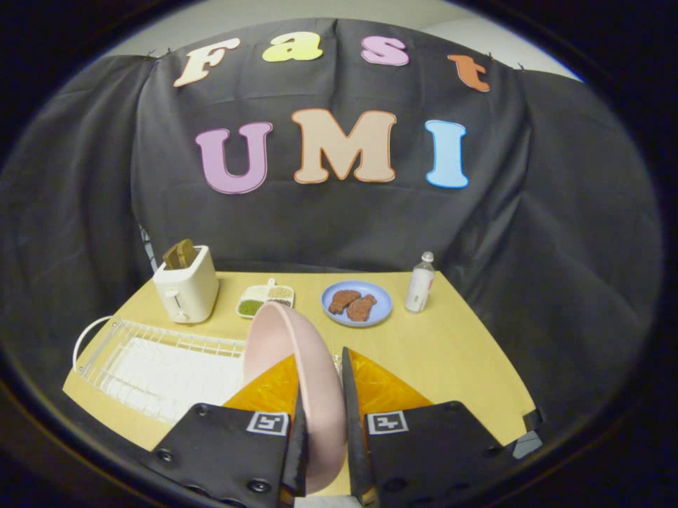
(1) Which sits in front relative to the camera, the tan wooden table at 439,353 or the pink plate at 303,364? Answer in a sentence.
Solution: Between the tan wooden table at 439,353 and the pink plate at 303,364, the one more in the foreground is the pink plate.
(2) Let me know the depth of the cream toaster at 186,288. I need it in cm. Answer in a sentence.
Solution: The cream toaster at 186,288 sits 47.3 cm from the camera.
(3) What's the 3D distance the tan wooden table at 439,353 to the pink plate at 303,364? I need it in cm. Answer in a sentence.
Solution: The vector from the tan wooden table at 439,353 to the pink plate at 303,364 has a length of 49.6 cm.
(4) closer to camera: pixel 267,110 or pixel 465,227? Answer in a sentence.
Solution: Weighing pixel 267,110 against pixel 465,227 for camera distance, the nearer is pixel 267,110.
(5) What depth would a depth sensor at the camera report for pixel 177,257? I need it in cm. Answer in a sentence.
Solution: As far as I can tell, pixel 177,257 is 52.9 cm from the camera.
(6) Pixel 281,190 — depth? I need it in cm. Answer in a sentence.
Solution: Pixel 281,190 lies at roughly 78.7 cm from the camera.
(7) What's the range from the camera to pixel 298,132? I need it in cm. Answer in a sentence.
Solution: In this image, the depth of pixel 298,132 is roughly 69.3 cm.
